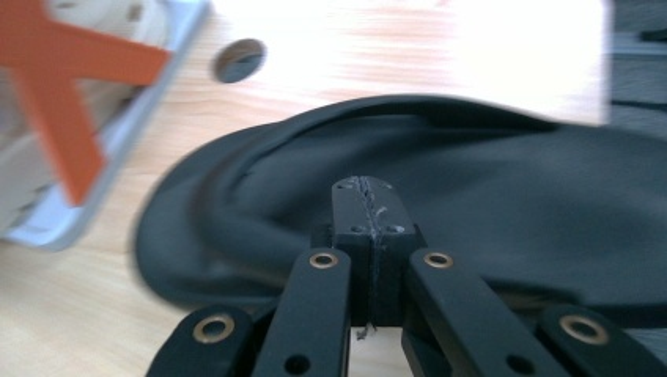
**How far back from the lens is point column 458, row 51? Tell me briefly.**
Approximately 229 mm.

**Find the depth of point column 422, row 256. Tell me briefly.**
It's about 76 mm away.

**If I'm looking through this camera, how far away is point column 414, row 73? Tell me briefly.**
Approximately 229 mm.

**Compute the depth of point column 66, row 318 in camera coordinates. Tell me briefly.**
Looks like 208 mm.

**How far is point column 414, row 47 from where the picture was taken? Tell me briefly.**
The depth is 240 mm.

